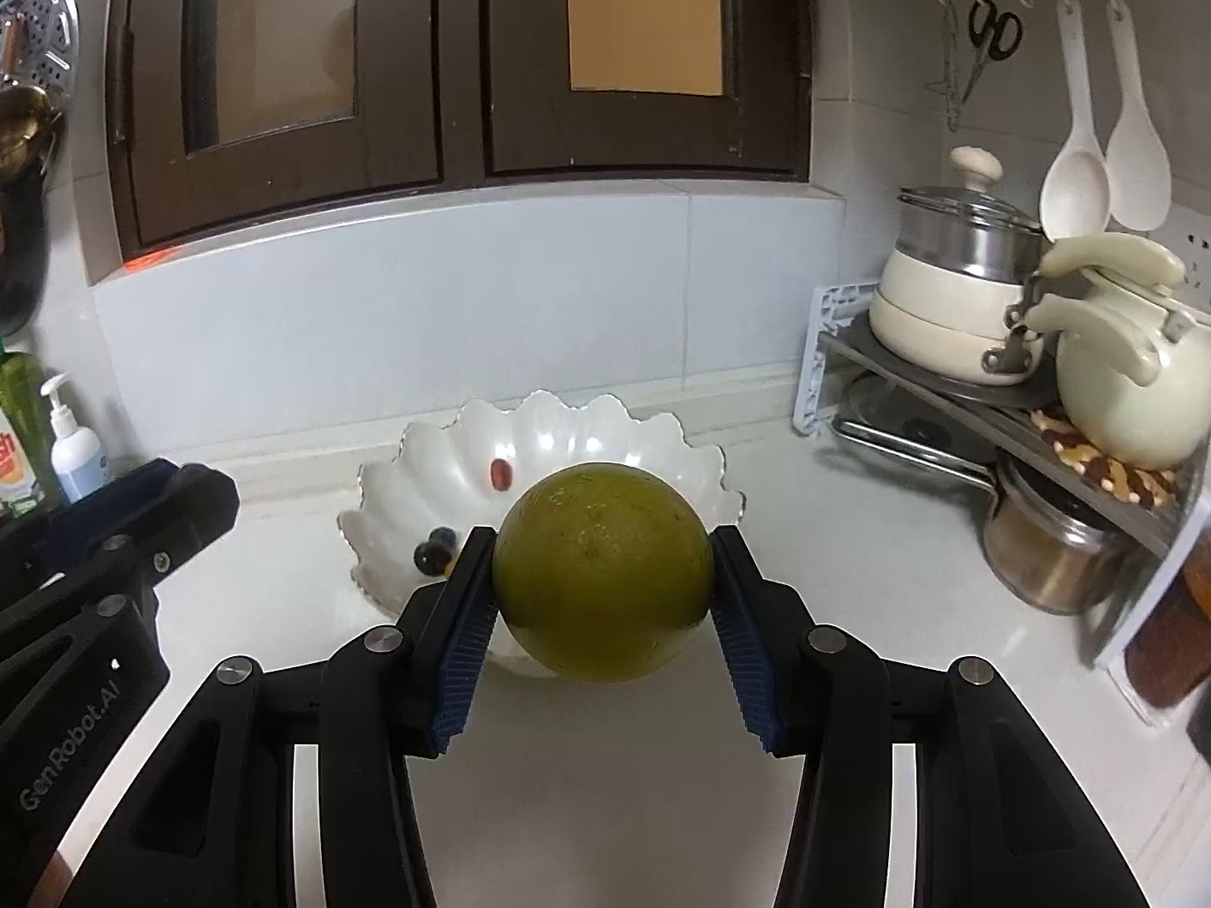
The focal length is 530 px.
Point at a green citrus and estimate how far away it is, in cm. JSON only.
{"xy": [603, 570], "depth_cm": 9.2}
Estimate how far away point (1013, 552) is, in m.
0.32
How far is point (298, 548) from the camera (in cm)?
39.1
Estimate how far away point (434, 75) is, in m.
0.41
